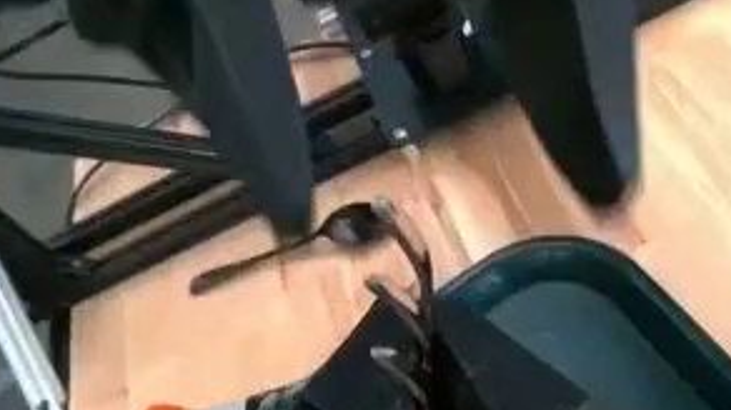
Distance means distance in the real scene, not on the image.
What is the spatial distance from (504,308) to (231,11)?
40.3 centimetres

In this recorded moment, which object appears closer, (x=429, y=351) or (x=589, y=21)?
(x=429, y=351)

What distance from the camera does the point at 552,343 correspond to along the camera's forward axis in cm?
47.1

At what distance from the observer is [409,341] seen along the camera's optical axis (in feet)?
0.294

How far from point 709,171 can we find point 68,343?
1.600 ft

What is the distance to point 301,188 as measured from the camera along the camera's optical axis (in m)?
0.114

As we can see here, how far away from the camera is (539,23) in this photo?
14.4 centimetres

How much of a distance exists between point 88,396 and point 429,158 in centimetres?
30.8

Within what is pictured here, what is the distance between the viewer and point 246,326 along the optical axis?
0.576 meters

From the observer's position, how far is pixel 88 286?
25.97 inches

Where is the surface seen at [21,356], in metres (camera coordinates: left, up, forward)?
(0.256, -0.113, 0.597)

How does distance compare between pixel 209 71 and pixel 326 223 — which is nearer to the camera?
pixel 209 71

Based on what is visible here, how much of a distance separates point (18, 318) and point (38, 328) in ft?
0.216

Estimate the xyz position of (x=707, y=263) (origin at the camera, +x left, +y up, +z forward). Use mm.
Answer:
(-195, -33, 466)

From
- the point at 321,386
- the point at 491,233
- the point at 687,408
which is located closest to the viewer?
the point at 321,386

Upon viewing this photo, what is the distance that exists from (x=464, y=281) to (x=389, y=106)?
179 millimetres

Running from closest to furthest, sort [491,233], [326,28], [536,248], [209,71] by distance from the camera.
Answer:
[209,71], [536,248], [491,233], [326,28]

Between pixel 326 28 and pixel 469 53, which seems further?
pixel 326 28

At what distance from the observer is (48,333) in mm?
660

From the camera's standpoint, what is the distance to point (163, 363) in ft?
1.927

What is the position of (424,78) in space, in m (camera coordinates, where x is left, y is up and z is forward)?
(-0.044, 0.096, 0.615)

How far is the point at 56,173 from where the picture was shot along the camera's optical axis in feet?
2.512

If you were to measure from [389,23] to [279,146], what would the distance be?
46.9 cm
